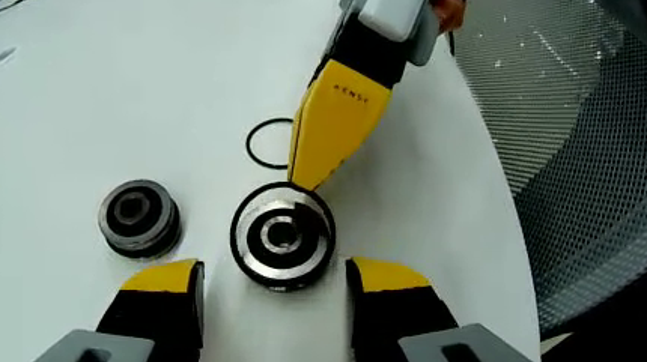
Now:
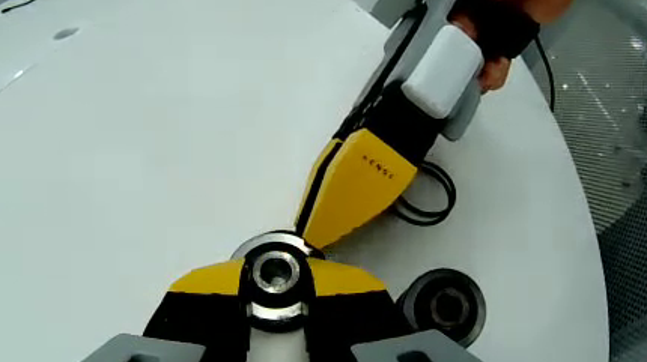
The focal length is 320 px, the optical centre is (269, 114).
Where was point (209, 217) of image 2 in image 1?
[108, 177]
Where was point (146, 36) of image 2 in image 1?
[72, 45]
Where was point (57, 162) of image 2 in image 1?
[2, 158]
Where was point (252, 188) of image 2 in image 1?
[142, 151]
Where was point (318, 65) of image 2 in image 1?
[212, 46]
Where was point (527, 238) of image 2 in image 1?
[409, 171]
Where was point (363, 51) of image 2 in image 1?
[256, 28]
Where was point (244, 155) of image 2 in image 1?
[139, 127]
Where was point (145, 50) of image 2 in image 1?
[70, 57]
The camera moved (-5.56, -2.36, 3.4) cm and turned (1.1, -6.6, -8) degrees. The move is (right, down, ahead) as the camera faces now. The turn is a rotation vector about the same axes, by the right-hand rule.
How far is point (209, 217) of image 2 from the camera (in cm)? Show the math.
Same point in image 1: (108, 177)
Lens distortion: too large to triangulate
Depth ~ 16.3 cm
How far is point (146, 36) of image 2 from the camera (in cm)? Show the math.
Same point in image 1: (72, 45)
Lens distortion: too large to triangulate
Depth ~ 34.3 cm
